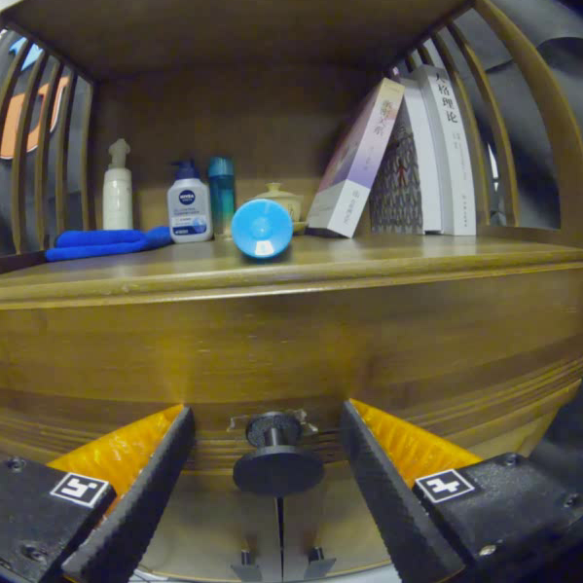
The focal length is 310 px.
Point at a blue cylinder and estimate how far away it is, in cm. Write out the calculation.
Location: (262, 228)
Edges: (231, 229), (293, 229)
Span in the image = 293 - 231 = 62 px
True span: about 3.1 cm
Depth = focal length * true span / span in the image = 310 * 3.1 / 62 = 15.5 cm
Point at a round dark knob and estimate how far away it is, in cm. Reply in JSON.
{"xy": [276, 461], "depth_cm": 9.9}
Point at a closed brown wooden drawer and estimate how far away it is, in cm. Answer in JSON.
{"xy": [257, 359], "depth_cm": 13.3}
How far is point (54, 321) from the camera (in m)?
0.124
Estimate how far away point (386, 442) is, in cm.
10.0
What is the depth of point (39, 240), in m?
0.307
